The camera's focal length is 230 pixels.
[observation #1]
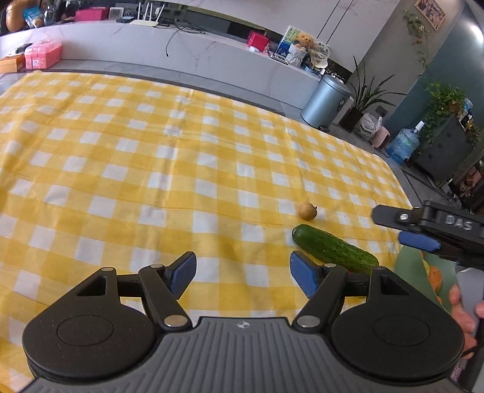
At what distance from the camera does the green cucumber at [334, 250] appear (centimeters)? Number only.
27.6
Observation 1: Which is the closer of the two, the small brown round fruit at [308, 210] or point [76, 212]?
point [76, 212]
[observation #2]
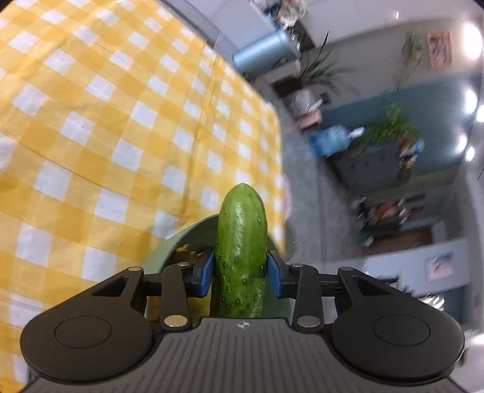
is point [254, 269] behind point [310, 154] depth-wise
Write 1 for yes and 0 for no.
0
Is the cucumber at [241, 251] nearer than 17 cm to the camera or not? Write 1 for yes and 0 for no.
1
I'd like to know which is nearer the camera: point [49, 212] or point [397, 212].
point [49, 212]
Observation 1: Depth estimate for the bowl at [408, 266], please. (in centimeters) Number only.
29.7
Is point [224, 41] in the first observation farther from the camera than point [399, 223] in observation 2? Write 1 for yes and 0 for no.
0
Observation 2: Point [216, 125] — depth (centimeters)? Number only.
31.9
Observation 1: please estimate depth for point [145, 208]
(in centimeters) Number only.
24.5
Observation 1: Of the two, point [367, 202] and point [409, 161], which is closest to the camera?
point [367, 202]
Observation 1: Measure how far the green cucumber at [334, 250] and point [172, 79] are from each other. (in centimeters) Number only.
146.3
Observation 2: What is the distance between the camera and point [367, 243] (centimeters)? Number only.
442.1
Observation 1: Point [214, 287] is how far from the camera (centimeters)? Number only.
22.0
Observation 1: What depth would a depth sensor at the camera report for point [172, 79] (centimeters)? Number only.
129.0
